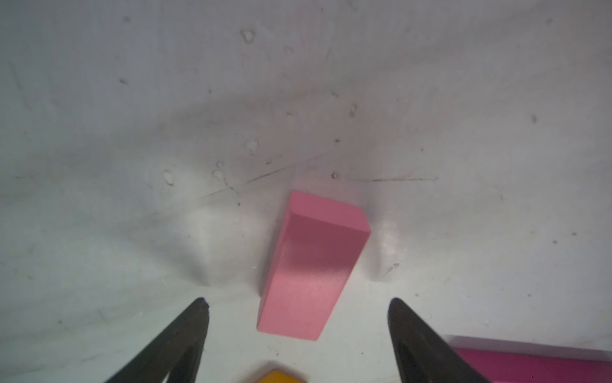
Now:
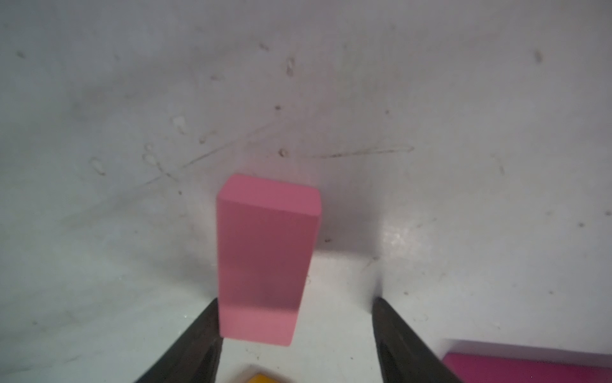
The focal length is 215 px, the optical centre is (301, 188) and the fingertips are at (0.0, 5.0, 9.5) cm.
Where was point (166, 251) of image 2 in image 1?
[213, 255]
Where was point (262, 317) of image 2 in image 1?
[302, 314]
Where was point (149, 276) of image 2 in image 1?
[190, 277]
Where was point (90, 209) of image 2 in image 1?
[149, 214]
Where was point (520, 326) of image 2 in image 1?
[504, 323]
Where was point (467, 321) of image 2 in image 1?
[463, 319]
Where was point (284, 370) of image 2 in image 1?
[300, 365]
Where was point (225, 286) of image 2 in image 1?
[276, 286]
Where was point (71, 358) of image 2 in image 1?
[89, 358]
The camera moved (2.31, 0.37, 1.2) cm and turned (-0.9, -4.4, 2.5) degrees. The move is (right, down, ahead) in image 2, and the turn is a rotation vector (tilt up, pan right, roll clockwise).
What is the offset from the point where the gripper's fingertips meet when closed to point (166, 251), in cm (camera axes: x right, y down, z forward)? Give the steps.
Match in image 1: (213, 255)
Lens distortion: small
Corrected for the turn = (213, 255) rotated by (0.9, 4.4, -2.5) degrees = (235, 253)
Parallax in x = 235 - 166 = 69 px
Pixels from centre = 235 - 301 = -66 px
Depth = (focal length * move right - pixels from centre * move ahead) / parallax = (215 * 2.31 - (-66) * 1.2) / 69 = (496.65 - (-79.2)) / 69 = 575.85 / 69 = 8.3 cm
Right of the camera ~ -5.2 cm
Down from the camera ~ 2.3 cm
Offset = (right, down, depth) - fingertips = (-5.2, 2.3, 8.3) - (0.0, 5.0, 9.5) = (-5.2, -2.7, -1.2) cm
Between the fingers? no
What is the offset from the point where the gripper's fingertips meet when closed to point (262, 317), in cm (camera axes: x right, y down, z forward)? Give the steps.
Match in image 1: (302, 314)
Lens distortion: small
Corrected for the turn = (302, 314) rotated by (0.9, 4.4, -2.5) degrees = (324, 310)
Parallax in x = 324 - 262 = 62 px
Pixels from centre = 324 - 301 = 23 px
Depth = (focal length * move right - pixels from centre * move ahead) / parallax = (215 * 2.31 - 23 * 1.2) / 62 = (496.65 - 27.6) / 62 = 469.05 / 62 = 7.6 cm
Right of the camera ~ -1.3 cm
Down from the camera ~ 4.2 cm
Offset = (right, down, depth) - fingertips = (-1.3, 4.2, 7.6) - (0.0, 5.0, 9.5) = (-1.3, -0.8, -1.9) cm
Between the fingers? maybe
